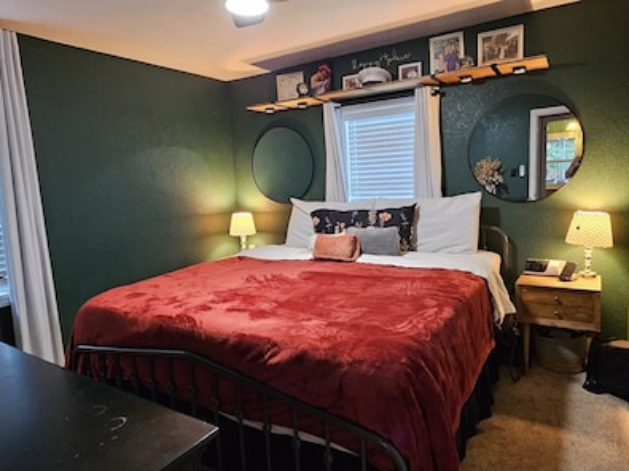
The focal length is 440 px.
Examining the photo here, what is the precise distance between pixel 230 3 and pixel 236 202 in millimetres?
2713

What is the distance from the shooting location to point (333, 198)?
152 inches

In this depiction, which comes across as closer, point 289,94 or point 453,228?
point 453,228

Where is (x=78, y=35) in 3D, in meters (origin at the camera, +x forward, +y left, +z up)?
(3.10, 1.62, 1.38)

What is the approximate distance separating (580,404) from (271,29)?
3.07 m

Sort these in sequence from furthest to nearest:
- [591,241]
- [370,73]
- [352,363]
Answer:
[370,73] → [591,241] → [352,363]

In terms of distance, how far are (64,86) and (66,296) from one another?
1540mm

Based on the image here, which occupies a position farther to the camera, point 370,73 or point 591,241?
point 370,73

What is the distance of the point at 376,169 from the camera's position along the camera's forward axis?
147 inches

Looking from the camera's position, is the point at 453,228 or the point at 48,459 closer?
the point at 48,459

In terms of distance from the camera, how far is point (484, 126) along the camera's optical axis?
10.5 feet

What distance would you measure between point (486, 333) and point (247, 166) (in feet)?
9.81

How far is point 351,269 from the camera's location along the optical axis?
2.75 metres

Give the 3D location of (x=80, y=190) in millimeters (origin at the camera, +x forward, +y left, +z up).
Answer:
(3393, 1761, 343)

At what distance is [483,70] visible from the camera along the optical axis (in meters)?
2.97

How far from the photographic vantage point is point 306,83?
12.7ft

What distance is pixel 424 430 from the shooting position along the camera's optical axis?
1.39m

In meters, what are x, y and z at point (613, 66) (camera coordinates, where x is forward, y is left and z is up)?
(2.72, -1.90, 1.08)

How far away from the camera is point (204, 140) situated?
4.33 metres

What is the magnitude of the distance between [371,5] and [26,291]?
293 centimetres

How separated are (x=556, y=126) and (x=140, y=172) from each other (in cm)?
325

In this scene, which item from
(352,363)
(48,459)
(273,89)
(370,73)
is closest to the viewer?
(48,459)

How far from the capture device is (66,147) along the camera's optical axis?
330cm
